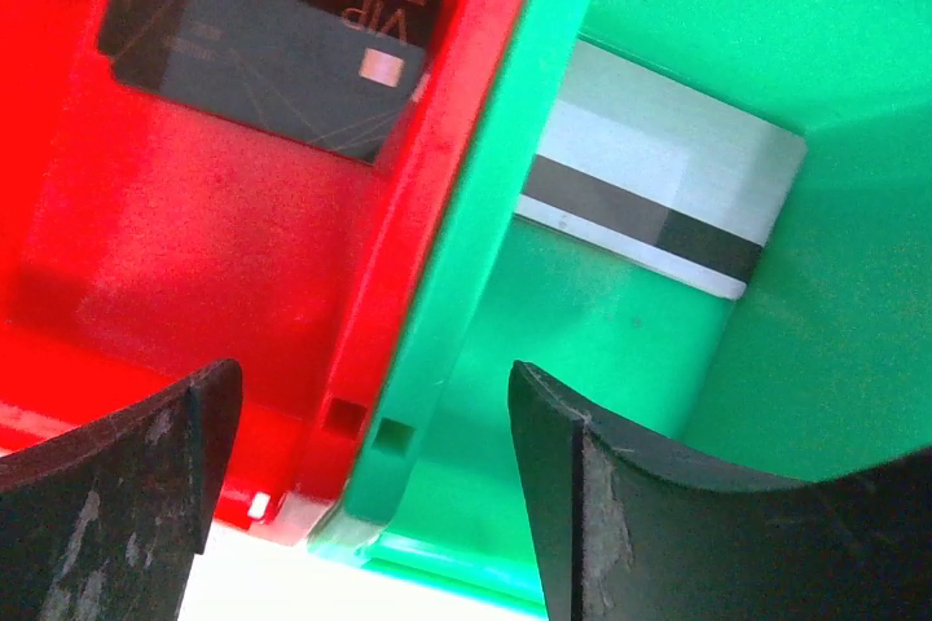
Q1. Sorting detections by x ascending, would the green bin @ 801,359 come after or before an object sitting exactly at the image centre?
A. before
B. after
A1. B.

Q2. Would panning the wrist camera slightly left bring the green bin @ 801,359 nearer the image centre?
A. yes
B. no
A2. B.

